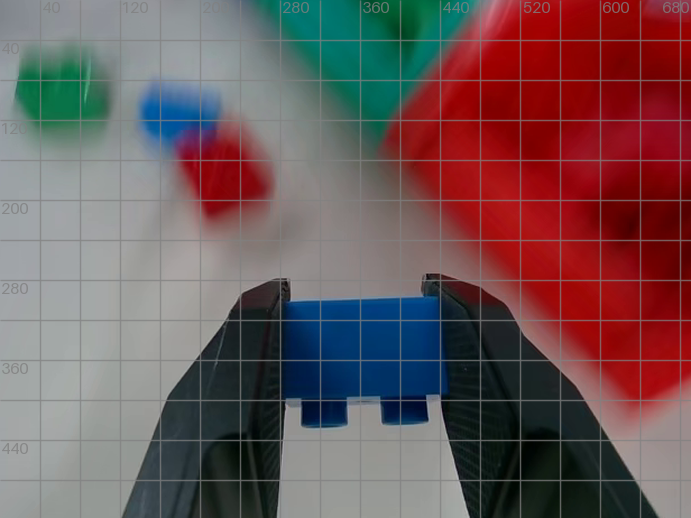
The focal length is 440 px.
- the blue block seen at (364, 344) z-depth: 9 centimetres
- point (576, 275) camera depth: 13 centimetres
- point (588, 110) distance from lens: 16 centimetres
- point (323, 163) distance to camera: 20 centimetres
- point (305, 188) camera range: 20 centimetres
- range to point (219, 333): 7 centimetres
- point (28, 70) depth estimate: 20 centimetres
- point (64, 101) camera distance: 19 centimetres
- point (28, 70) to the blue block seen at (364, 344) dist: 22 centimetres
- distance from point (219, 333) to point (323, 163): 14 centimetres
